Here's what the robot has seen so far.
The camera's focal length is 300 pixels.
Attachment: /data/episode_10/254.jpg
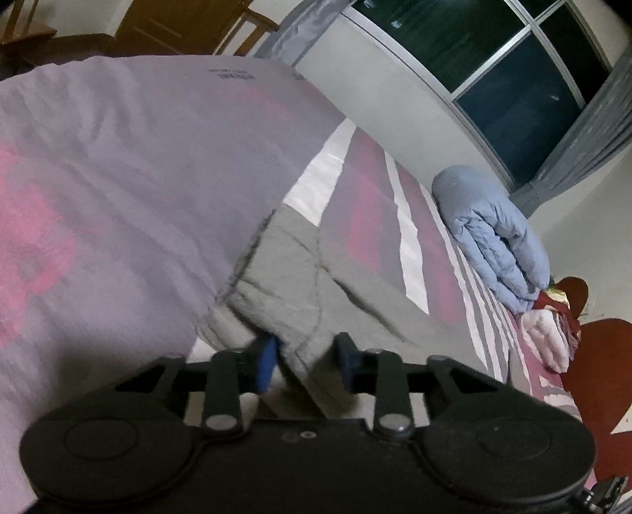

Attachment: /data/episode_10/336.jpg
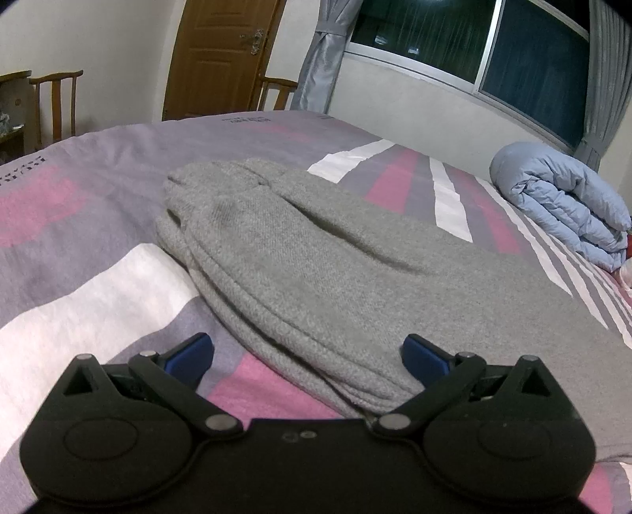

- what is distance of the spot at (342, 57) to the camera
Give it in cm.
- 136.7 cm.
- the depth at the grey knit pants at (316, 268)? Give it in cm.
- 17.3 cm.
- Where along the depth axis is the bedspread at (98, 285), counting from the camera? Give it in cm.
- 13.7 cm.
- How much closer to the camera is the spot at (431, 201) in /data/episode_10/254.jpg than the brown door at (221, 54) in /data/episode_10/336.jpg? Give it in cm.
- 44.2 cm.
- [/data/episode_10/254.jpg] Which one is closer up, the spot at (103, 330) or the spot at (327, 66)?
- The spot at (103, 330).
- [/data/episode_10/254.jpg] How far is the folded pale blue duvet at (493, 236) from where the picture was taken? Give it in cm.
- 83.8 cm.
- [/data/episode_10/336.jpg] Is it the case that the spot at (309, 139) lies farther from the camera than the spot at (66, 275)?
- Yes.
